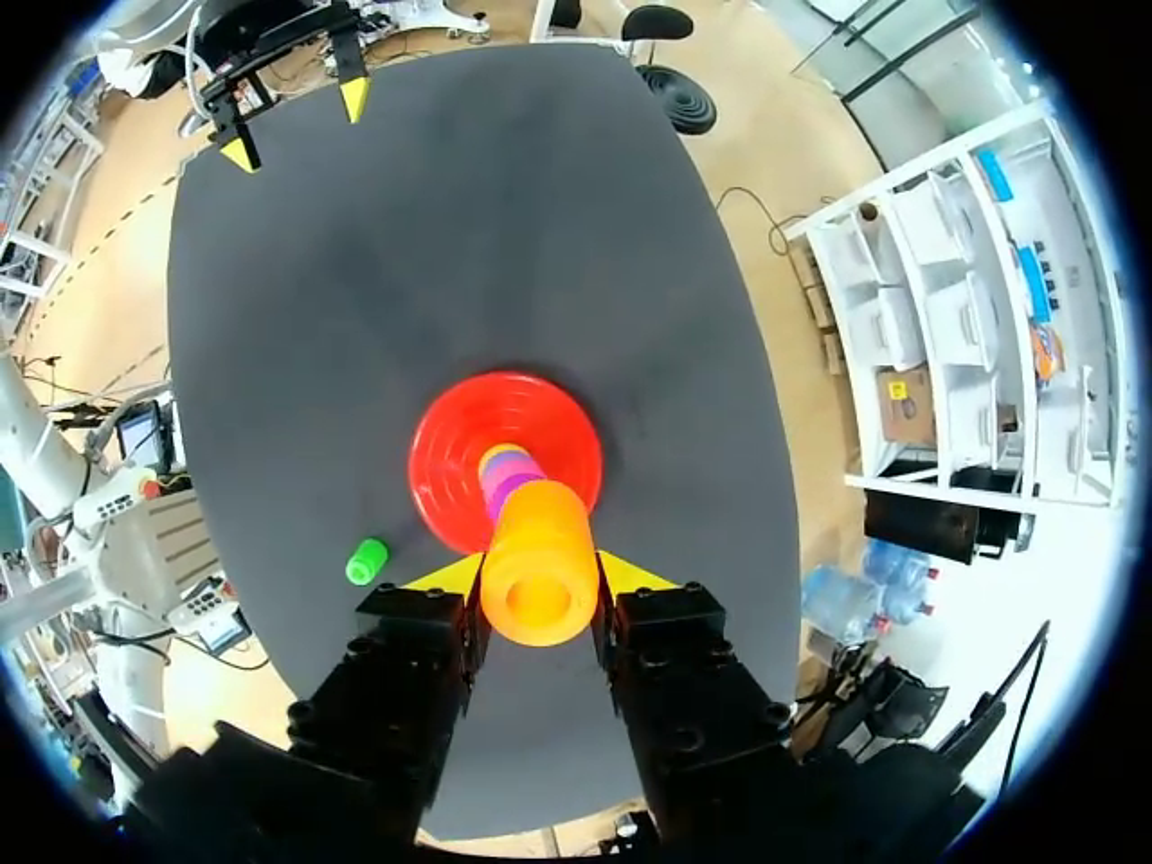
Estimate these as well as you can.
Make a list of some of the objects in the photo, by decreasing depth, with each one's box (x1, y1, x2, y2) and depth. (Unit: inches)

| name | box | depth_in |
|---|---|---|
| cardboard box | [790, 243, 823, 288] | 51.6 |
| cardboard box | [823, 333, 846, 376] | 51.5 |
| cardboard box | [805, 286, 835, 329] | 51.5 |
| large water bottle | [801, 565, 886, 644] | 40.6 |
| white plastic bin | [812, 212, 882, 288] | 40.2 |
| red plate | [409, 373, 603, 554] | 12.5 |

